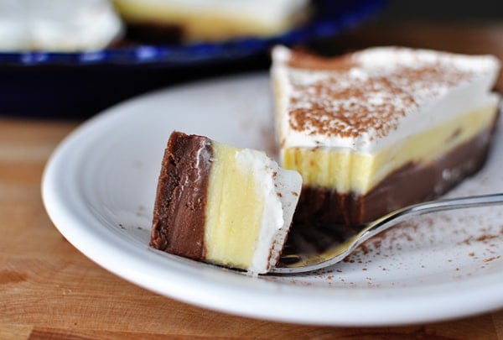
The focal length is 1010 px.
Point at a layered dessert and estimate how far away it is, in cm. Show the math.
Pixel: (381, 127)
Edge pixels: (280, 145), (498, 105)
Size in the image = √((498 - 280)² + (145 - 105)²) = 222 px
Real size ≈ 8.0 cm
Distance = focal length × real size / size in the image = 1010 × 8.0 / 222 = 36.4 cm
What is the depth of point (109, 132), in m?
0.401
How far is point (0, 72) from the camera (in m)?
0.433
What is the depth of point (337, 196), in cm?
34.7
